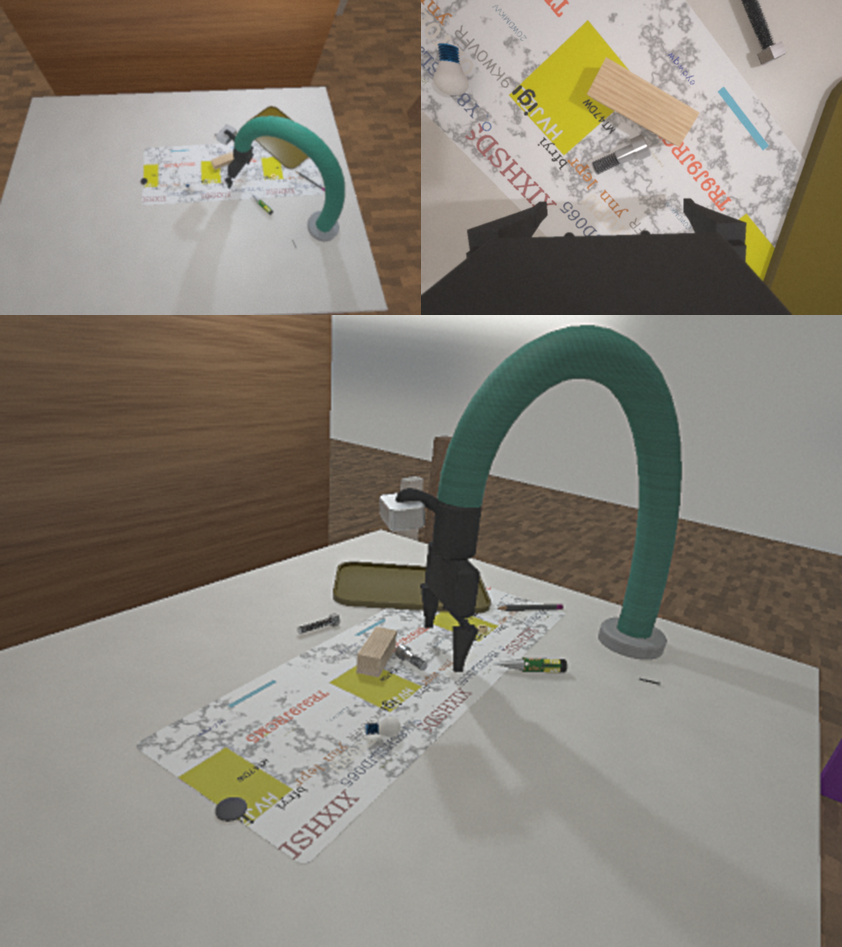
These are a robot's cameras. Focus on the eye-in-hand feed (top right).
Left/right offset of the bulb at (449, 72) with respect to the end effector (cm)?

My estimate is 11.6 centimeters to the left.

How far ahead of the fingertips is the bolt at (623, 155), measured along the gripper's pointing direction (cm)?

I'd say 0.8 centimeters.

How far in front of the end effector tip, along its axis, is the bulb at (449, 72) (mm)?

Estimated 7 millimeters.

